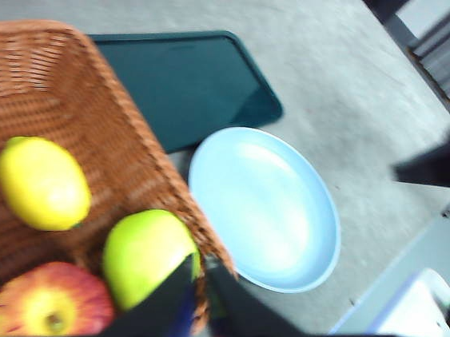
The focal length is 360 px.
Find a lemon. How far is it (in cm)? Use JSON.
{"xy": [42, 180], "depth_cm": 25.4}
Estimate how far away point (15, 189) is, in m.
0.252
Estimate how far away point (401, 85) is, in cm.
77.8
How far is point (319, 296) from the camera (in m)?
0.412
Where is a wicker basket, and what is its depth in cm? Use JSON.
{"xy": [33, 77], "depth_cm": 34.4}
